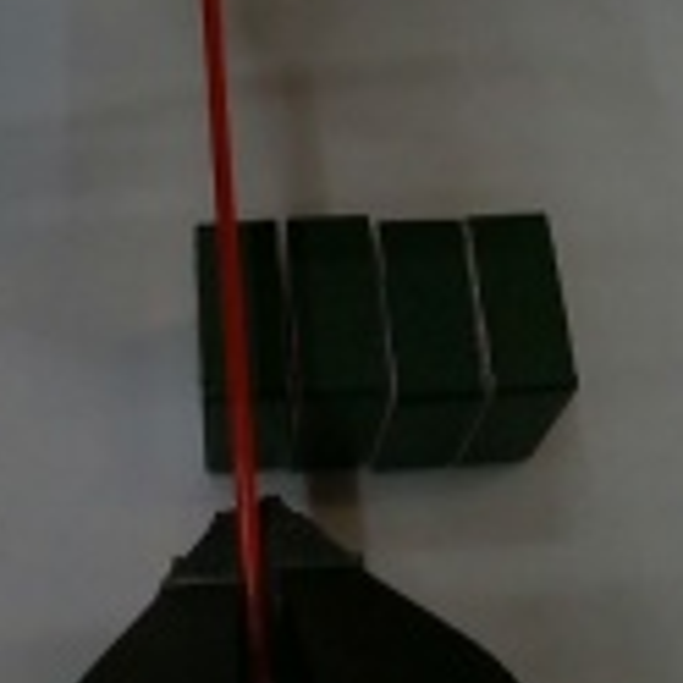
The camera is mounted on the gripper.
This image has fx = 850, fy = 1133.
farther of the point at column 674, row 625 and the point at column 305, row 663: the point at column 674, row 625
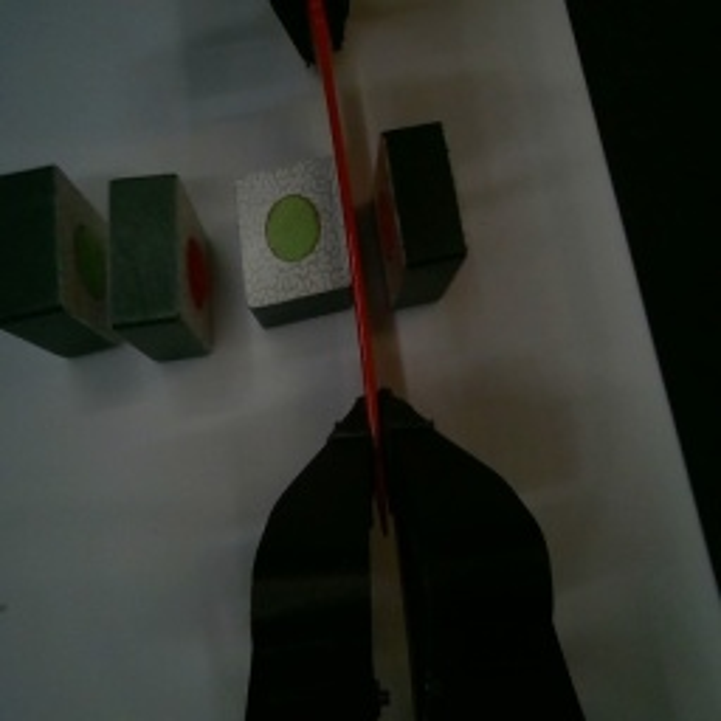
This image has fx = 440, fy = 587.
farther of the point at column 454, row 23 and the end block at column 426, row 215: the point at column 454, row 23
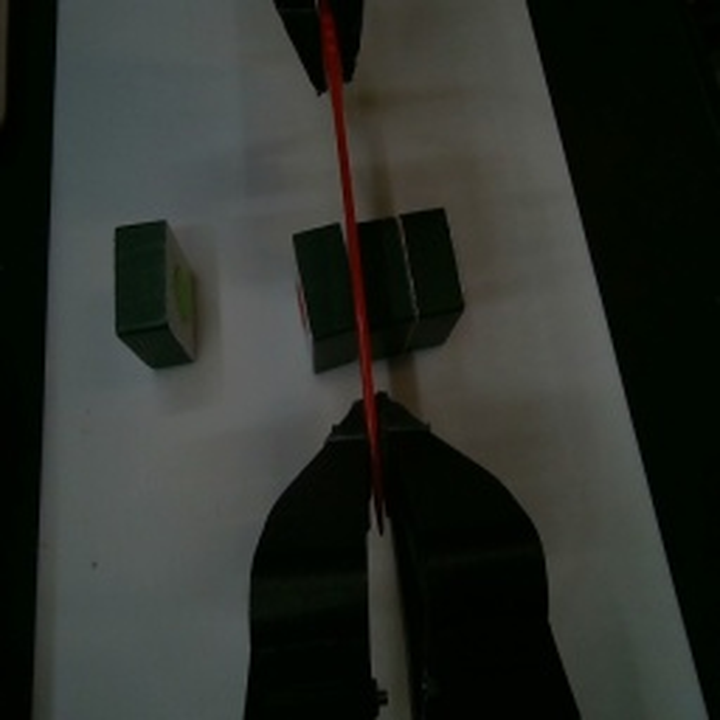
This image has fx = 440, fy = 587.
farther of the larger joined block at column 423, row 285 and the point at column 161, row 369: the point at column 161, row 369
